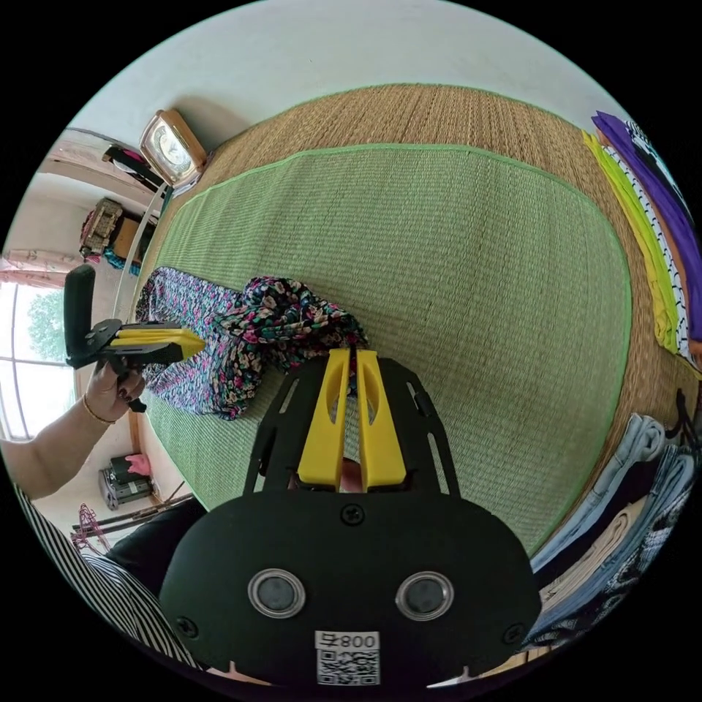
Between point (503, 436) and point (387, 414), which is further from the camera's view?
point (503, 436)

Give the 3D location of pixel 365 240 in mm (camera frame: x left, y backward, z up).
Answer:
(-13, -182, 114)

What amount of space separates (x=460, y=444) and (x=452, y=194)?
23.0 cm

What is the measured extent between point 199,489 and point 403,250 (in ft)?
1.689

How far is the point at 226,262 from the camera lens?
269 millimetres

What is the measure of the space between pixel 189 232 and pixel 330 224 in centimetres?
43.6

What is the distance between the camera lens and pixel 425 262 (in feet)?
0.528

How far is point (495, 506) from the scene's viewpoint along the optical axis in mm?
128

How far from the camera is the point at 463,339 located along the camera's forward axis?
14.9 cm

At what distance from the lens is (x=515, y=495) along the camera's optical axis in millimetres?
123

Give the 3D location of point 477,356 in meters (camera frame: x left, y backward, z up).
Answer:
(-0.099, -0.145, 0.001)

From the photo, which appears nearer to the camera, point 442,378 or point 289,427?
point 289,427

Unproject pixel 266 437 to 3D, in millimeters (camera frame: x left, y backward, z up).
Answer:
(32, -70, -30)

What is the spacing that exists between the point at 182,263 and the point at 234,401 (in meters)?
0.406

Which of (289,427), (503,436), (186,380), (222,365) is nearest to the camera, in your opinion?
(289,427)

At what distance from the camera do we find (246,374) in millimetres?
181

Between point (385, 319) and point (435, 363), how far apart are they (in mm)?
56

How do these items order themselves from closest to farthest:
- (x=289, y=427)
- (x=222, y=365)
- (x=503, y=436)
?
(x=289, y=427) < (x=503, y=436) < (x=222, y=365)

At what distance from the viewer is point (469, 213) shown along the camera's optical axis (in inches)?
5.67

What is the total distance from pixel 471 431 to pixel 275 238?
0.300 m

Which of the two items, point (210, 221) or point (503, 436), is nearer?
point (503, 436)

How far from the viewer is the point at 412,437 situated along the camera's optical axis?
71 millimetres

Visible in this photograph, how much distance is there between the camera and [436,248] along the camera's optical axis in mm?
157
